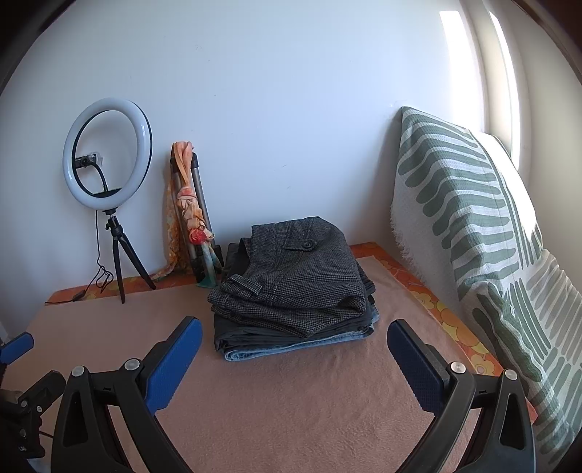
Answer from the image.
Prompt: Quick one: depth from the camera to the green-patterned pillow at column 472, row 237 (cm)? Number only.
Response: 36.5

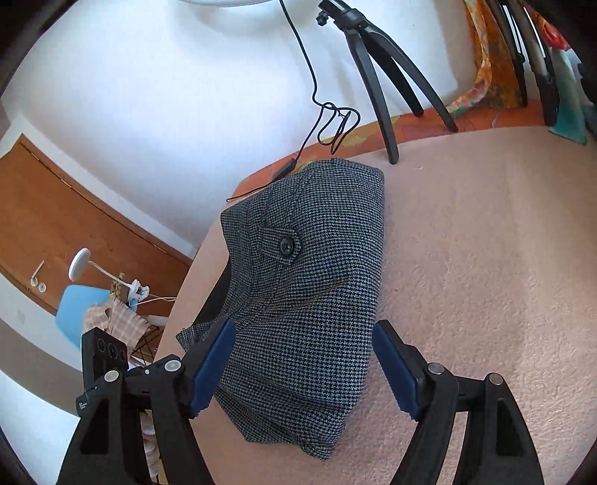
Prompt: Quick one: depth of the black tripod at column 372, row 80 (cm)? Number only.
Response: 17.2

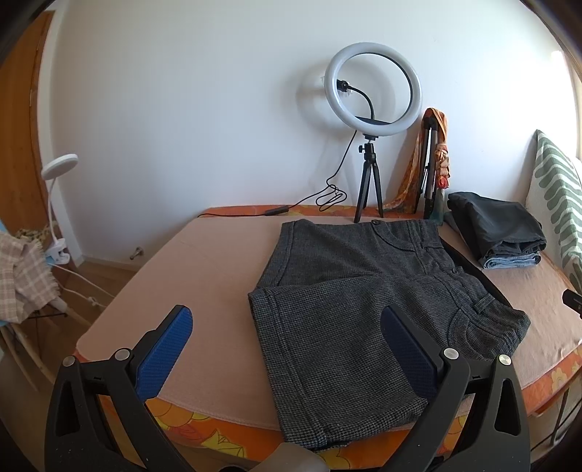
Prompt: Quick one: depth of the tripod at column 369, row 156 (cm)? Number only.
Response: 51.0

